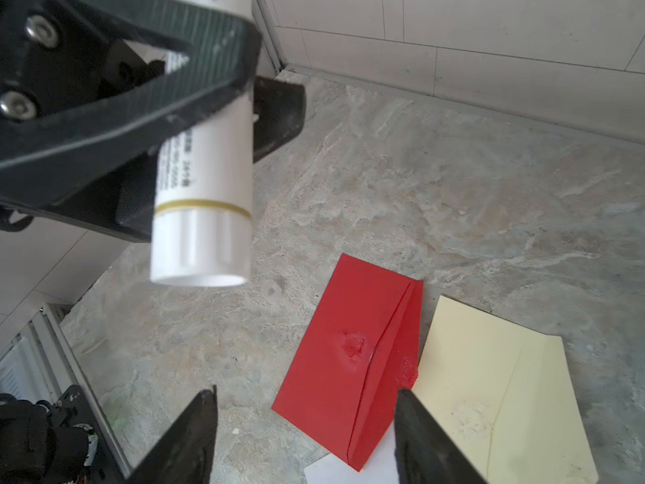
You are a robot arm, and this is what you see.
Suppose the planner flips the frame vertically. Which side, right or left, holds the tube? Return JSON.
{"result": "left"}
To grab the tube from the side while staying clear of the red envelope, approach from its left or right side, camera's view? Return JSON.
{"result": "left"}
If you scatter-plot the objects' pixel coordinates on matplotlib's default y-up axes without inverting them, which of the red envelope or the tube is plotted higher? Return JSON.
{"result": "the red envelope"}
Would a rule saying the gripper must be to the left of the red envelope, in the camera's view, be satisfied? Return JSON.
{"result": "yes"}
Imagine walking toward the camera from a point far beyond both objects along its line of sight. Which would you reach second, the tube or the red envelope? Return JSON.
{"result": "the tube"}
